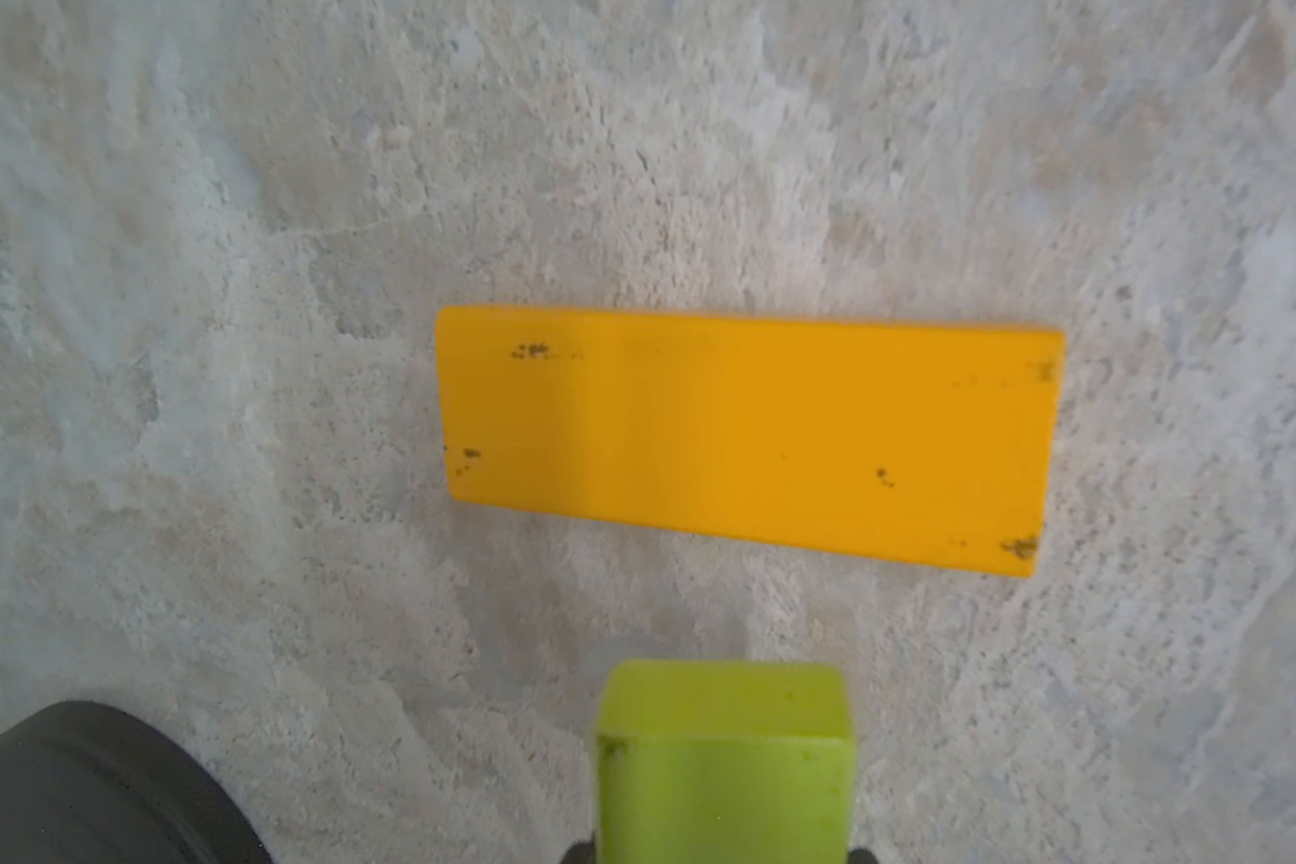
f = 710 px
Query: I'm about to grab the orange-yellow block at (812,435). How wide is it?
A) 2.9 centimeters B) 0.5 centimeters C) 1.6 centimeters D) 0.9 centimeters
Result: A
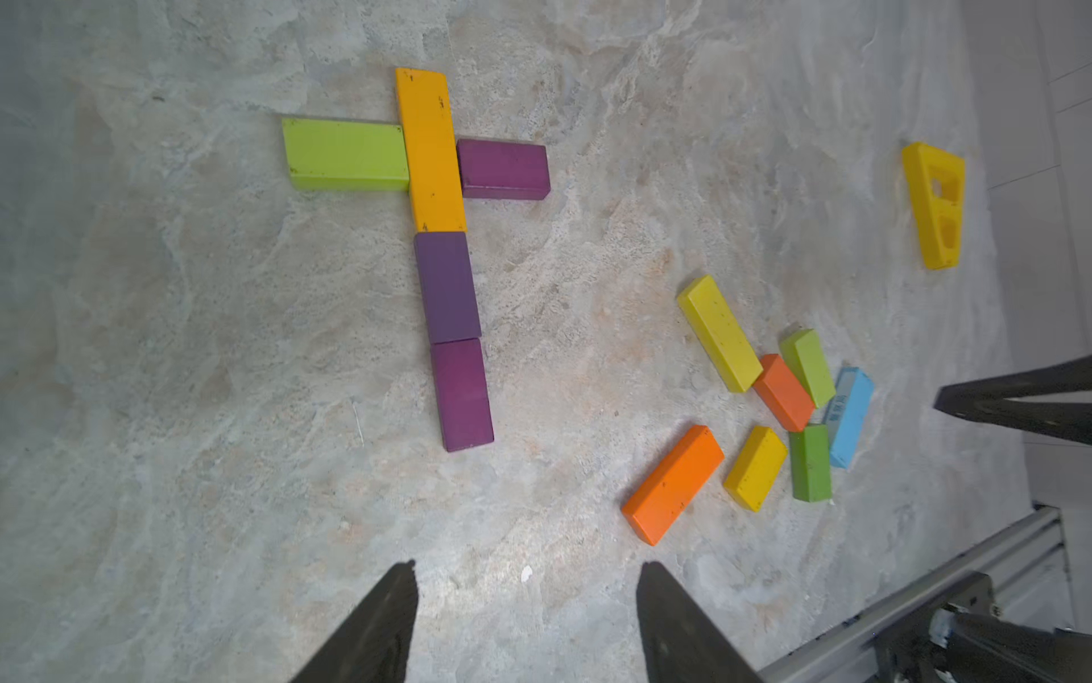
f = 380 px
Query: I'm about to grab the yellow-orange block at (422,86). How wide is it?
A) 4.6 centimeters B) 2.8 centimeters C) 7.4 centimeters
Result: B
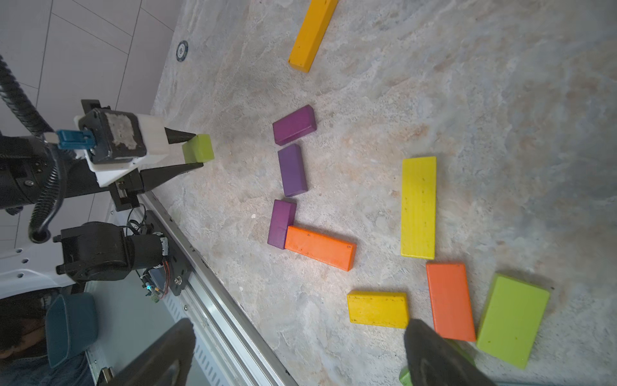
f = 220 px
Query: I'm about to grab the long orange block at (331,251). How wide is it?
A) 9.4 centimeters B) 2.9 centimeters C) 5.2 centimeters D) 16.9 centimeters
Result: B
